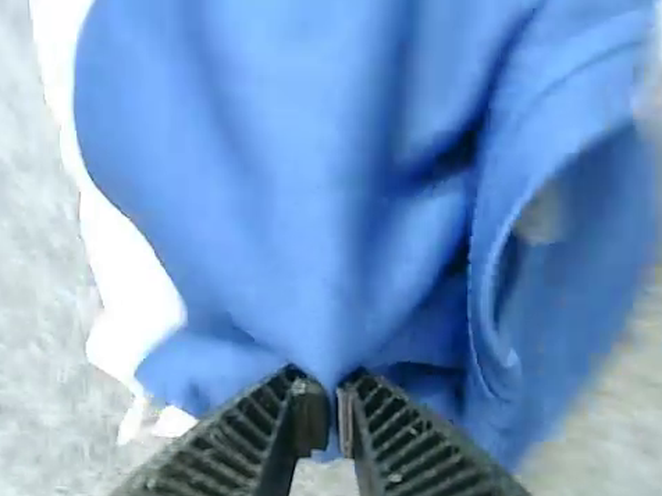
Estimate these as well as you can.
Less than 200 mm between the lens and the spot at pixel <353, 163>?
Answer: yes
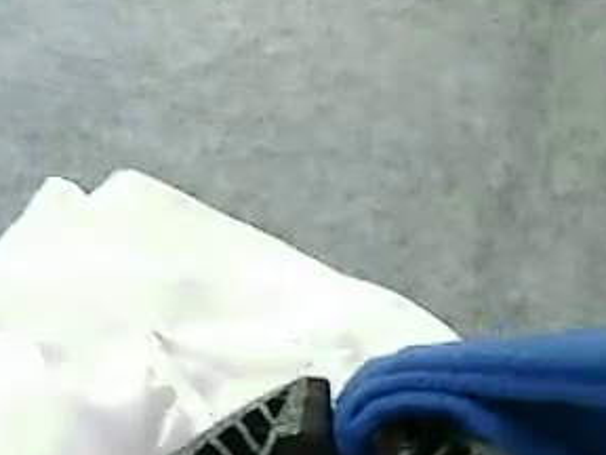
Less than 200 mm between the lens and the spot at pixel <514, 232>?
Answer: no
